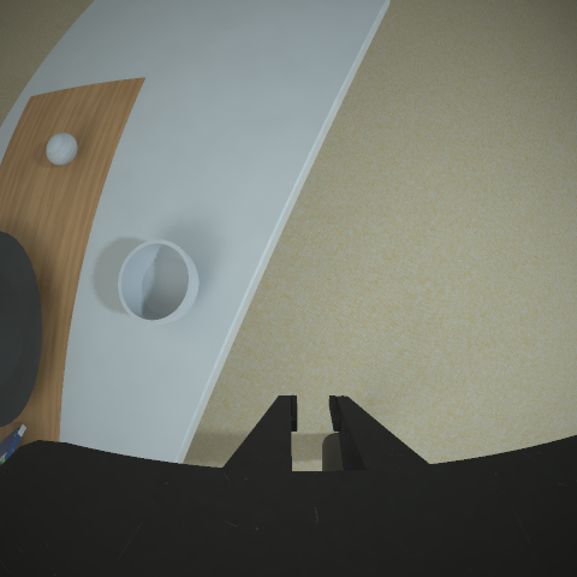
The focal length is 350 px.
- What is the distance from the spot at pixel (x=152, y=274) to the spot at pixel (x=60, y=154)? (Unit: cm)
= 18.8
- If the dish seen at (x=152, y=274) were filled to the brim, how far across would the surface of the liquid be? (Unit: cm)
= 6.7
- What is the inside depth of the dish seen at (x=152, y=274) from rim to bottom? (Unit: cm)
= 2.9
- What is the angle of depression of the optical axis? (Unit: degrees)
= 81
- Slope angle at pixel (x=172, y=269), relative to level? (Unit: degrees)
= 0
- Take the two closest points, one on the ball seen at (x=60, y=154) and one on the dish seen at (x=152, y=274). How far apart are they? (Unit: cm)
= 16.7
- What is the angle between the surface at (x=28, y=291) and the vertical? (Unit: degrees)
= 70
